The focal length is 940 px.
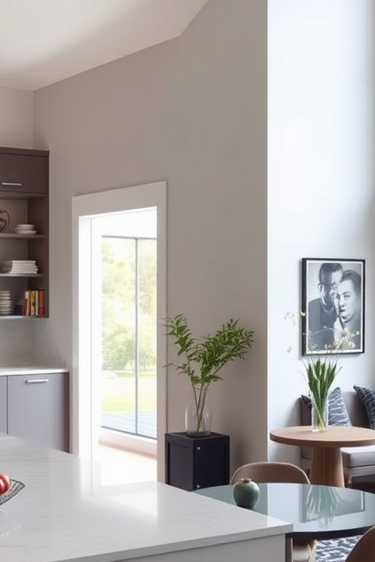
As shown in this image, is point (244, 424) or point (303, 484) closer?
point (303, 484)

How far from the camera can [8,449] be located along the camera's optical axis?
3.69 meters

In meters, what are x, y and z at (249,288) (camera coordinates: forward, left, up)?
(6.29, -0.41, -0.05)

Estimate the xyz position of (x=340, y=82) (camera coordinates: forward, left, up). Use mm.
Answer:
(6658, -1056, 1373)

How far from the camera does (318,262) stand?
6456mm

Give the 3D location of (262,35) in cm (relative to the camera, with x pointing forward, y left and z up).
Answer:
(620, -48, 158)

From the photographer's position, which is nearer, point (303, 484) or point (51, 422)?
point (303, 484)

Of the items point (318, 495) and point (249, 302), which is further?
point (249, 302)

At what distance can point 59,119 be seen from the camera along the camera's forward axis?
8254mm

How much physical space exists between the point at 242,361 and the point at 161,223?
1330 mm

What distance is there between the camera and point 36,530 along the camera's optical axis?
7.93 ft

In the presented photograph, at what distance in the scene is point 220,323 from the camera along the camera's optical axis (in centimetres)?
653

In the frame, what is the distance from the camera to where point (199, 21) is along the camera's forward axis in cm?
672

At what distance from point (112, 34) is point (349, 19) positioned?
1.76m

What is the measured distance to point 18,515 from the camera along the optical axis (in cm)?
259

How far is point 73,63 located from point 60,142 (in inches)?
28.3

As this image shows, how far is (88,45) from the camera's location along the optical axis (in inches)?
293

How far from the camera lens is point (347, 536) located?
3.03 meters

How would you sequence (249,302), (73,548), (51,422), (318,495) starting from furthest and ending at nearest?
(51,422) > (249,302) > (318,495) > (73,548)

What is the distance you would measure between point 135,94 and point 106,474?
15.0 ft

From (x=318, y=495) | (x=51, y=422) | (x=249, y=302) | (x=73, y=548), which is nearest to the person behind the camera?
(x=73, y=548)

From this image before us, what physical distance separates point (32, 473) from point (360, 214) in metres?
4.15

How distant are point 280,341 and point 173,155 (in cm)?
166
